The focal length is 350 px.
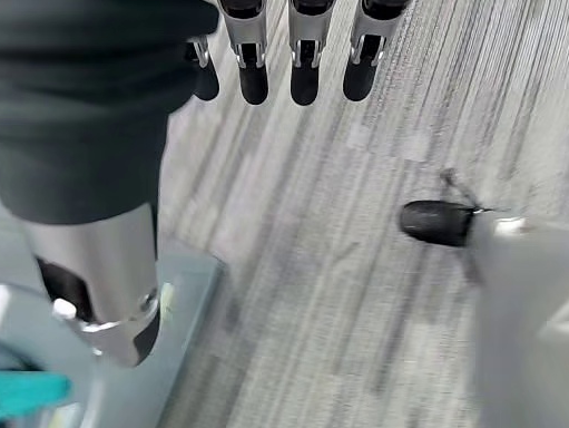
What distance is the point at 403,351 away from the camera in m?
0.563

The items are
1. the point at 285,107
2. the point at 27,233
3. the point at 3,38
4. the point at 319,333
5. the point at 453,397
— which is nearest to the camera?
the point at 3,38

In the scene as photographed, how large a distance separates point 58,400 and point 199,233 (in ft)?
1.259

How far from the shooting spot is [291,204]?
2.233 feet

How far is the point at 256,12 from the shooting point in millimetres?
134

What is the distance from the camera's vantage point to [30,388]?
0.398 metres

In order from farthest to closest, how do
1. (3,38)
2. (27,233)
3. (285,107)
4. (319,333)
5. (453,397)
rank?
(285,107) → (319,333) → (453,397) → (27,233) → (3,38)

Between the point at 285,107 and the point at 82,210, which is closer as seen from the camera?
the point at 82,210

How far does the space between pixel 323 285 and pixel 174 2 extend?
1.968 feet

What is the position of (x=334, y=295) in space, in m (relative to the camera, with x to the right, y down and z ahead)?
(0.086, 0.143, 0.617)

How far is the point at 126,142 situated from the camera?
0.205 ft

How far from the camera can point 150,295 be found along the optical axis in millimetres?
89

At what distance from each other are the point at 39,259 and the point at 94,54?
0.139 ft

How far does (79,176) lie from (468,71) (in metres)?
0.696

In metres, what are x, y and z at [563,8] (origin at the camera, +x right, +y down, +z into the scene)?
(0.459, -0.338, 0.581)

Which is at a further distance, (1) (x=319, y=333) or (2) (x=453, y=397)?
(1) (x=319, y=333)

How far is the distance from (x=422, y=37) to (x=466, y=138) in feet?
0.705

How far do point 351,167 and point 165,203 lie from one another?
428 millimetres

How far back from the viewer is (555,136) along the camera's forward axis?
1.812 ft

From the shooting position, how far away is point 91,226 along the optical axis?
65mm

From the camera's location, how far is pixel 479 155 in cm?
58.0

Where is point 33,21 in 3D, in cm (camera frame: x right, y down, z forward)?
(-3.3, -2.5, 4.5)

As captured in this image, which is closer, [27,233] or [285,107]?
[27,233]
